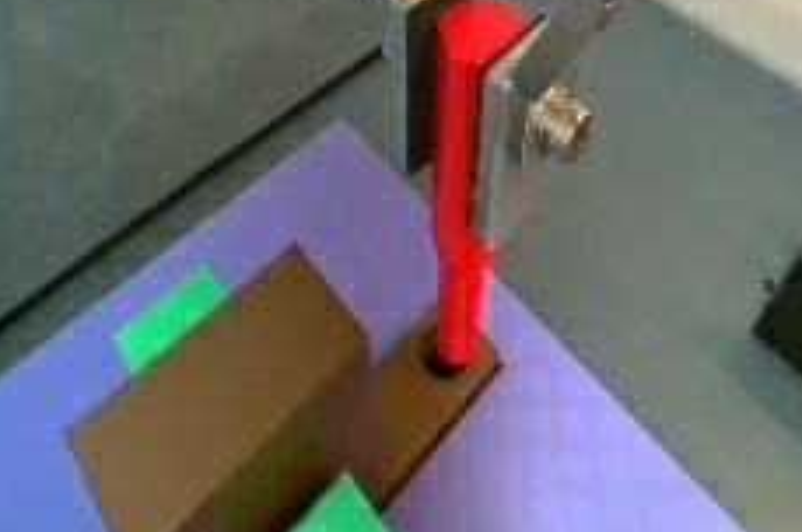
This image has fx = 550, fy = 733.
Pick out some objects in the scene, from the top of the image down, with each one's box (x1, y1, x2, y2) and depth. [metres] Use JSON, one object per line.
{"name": "green block", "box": [116, 266, 228, 374], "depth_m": 0.163}
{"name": "brown block", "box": [371, 312, 501, 511], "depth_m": 0.198}

